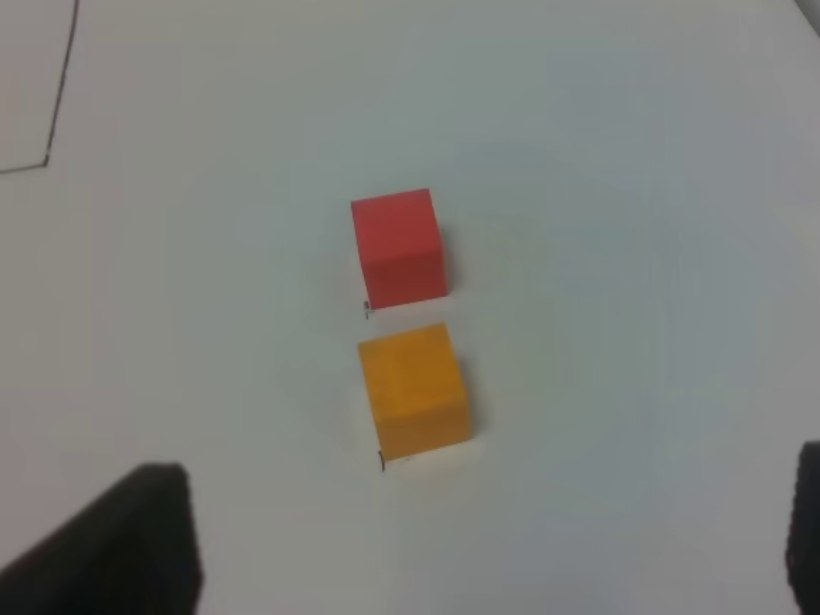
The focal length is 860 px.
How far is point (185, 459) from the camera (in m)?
0.402
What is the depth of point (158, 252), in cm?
48.3
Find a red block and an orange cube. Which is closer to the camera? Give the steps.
Red block: pixel (395, 227), depth ≈ 42.4 cm
Orange cube: pixel (415, 387), depth ≈ 37.2 cm
Comparison: 37.2 < 42.4
Closer to the camera: orange cube
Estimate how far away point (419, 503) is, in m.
0.384
